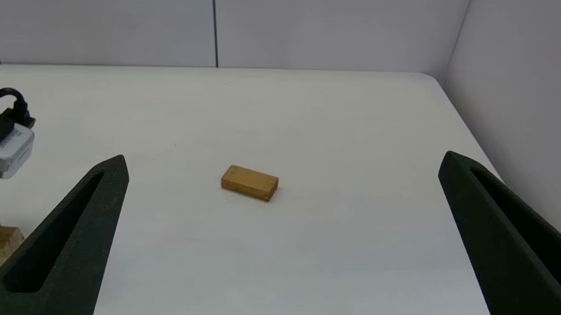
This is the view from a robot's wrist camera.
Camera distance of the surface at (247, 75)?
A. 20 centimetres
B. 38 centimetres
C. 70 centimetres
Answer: C
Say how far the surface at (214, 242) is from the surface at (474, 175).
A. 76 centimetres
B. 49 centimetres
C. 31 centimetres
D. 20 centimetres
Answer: C
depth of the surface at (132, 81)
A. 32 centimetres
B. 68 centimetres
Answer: B
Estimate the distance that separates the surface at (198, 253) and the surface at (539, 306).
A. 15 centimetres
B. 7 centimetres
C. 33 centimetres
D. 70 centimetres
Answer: C
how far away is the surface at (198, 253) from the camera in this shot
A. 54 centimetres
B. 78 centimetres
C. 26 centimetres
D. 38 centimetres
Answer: D
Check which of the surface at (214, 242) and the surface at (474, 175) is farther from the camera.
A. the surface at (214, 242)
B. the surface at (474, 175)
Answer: A
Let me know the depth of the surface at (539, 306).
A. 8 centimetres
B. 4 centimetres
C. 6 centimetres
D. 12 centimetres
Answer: A
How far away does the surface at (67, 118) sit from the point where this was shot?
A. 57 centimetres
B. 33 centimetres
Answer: A
